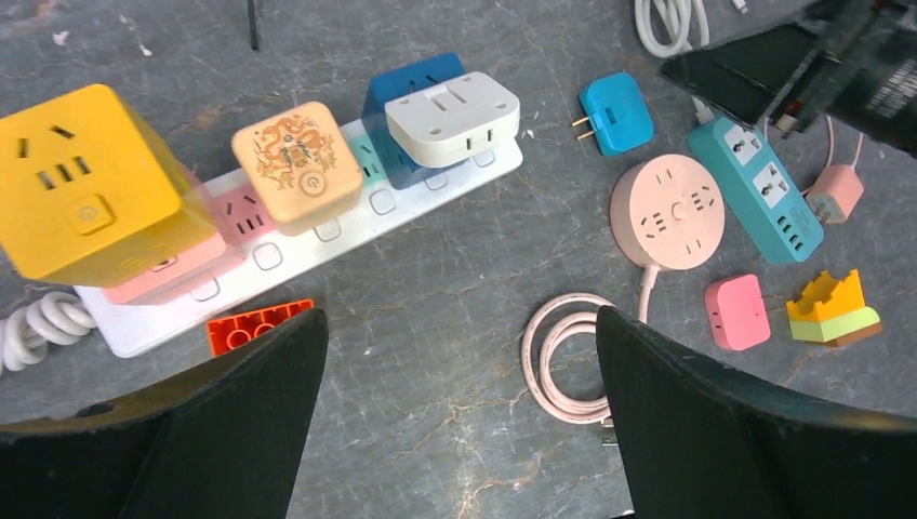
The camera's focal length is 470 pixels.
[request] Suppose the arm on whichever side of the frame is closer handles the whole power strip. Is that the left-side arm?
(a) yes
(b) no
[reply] (a) yes
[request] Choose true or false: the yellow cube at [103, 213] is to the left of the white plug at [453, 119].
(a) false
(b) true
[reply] (b) true
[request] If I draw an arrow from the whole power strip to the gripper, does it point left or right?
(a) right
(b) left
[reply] (a) right
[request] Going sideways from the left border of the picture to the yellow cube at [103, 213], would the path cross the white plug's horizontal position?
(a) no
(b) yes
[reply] (a) no
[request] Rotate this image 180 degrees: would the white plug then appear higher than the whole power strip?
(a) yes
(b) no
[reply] (b) no
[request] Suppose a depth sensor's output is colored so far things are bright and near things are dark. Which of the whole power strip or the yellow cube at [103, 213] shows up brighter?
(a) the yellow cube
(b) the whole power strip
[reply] (b) the whole power strip
